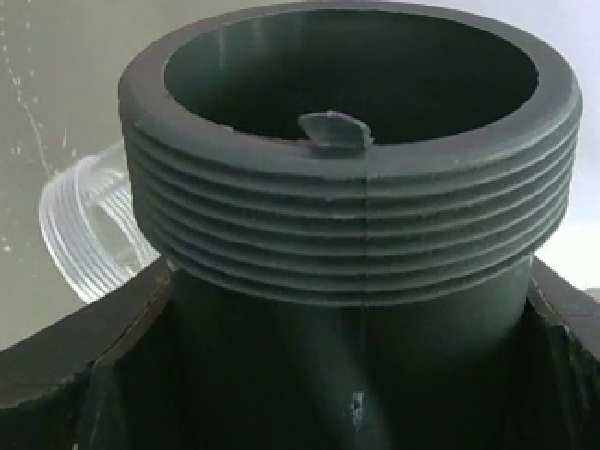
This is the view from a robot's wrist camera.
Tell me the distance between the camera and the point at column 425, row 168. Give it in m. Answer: 0.069 meters
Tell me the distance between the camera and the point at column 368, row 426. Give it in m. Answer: 0.088 meters
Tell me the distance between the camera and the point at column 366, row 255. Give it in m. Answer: 0.072 meters
